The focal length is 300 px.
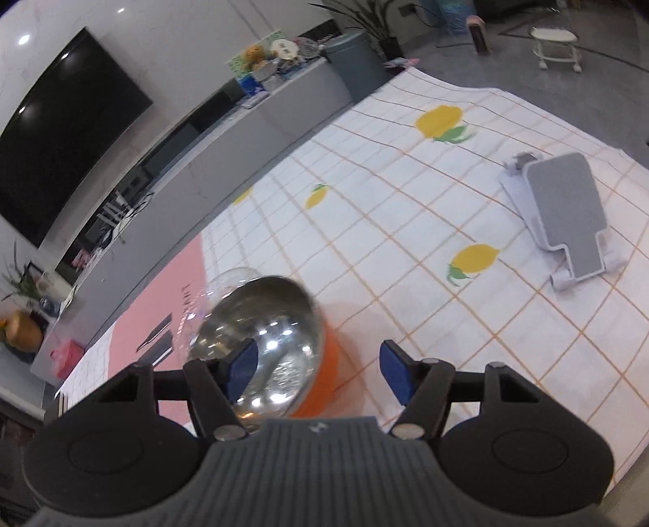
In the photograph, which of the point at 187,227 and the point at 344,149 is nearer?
the point at 344,149

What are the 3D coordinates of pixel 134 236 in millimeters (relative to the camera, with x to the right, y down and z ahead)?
(-1028, -203, 1441)

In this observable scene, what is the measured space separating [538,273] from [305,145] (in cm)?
43.4

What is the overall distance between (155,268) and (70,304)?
0.68 m

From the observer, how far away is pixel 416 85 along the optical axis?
451mm

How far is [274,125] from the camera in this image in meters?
1.45

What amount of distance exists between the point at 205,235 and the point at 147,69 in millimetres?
1431

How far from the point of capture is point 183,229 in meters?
1.55

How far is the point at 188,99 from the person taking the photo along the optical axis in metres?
1.38

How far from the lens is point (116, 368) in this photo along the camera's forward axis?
1.398ft

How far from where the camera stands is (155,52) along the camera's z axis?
3.681 ft

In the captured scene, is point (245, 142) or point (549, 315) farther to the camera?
point (245, 142)

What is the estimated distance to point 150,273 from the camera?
1570 millimetres

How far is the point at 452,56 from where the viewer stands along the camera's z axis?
132.8 centimetres

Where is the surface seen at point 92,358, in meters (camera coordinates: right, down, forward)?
(-0.503, 0.188, 0.512)

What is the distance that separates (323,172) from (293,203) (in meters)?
0.07

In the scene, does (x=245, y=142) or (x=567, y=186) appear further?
(x=245, y=142)

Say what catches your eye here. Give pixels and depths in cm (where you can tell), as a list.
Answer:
- orange bowl (283, 361)
- grey stand (568, 219): 15.9 cm
